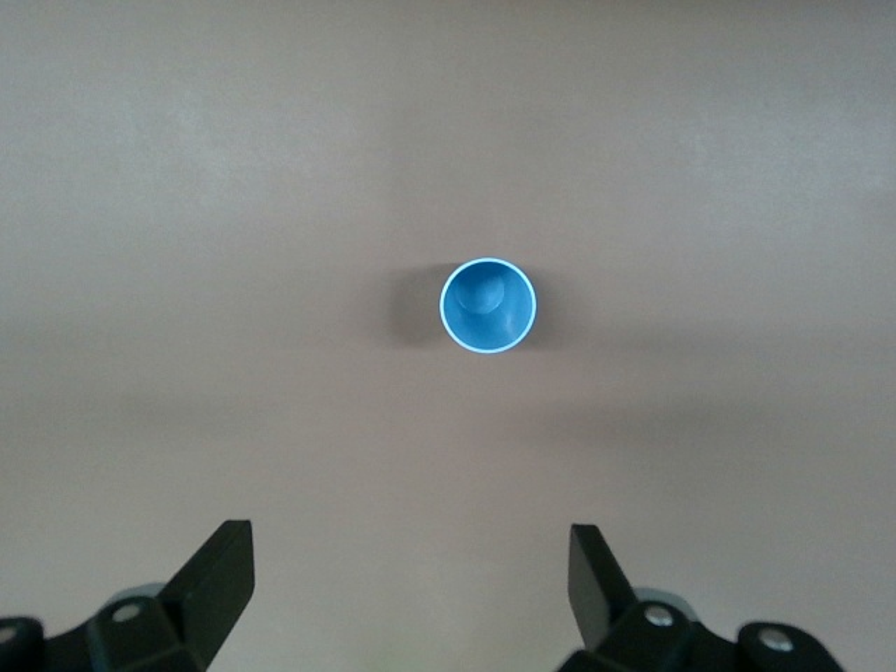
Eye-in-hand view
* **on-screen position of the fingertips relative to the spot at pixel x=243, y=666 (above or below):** above
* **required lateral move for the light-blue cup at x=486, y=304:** right
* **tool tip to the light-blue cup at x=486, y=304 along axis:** 38 centimetres
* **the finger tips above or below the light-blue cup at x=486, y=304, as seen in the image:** below
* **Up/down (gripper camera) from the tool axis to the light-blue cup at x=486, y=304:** up
